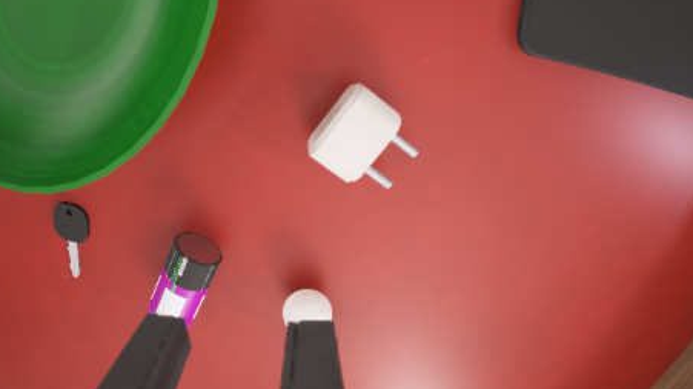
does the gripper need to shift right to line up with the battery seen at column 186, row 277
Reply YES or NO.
NO

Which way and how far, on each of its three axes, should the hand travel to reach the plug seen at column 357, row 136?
Right 3.2 cm; up 1.8 cm; forward 10.0 cm

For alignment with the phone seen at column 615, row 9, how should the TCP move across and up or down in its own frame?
Right 17.1 cm; up 8.2 cm

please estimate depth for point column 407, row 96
19.8 cm

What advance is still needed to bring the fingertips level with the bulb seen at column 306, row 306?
10.3 cm

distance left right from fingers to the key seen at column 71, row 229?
Left 12.4 cm

